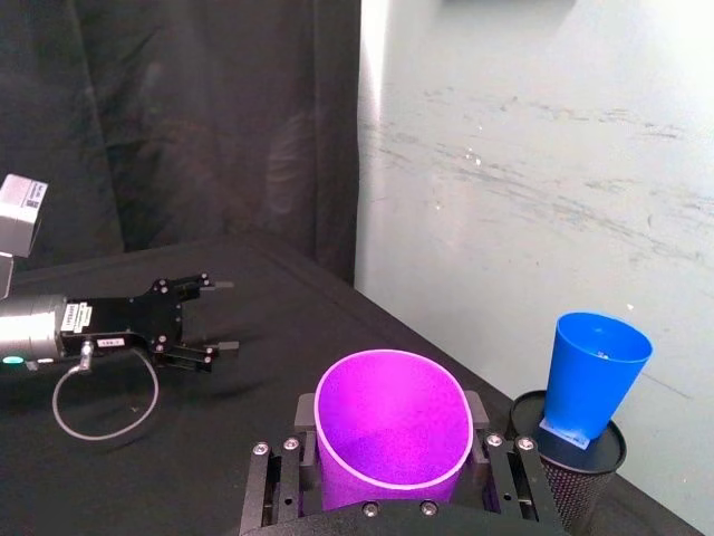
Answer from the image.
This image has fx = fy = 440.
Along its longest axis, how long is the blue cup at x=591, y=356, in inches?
About 3.8in.
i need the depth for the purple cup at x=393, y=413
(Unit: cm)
About 16.8cm.
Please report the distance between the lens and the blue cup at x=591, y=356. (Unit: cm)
About 29.2cm.
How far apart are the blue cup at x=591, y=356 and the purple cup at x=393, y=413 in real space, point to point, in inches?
About 7.5in.
